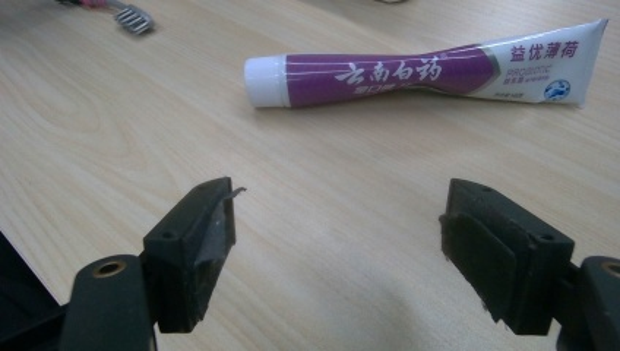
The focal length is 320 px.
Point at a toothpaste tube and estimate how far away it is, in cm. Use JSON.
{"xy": [528, 69], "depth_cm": 16.6}
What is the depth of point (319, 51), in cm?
21.8
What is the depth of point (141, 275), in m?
0.061
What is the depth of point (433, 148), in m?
0.170
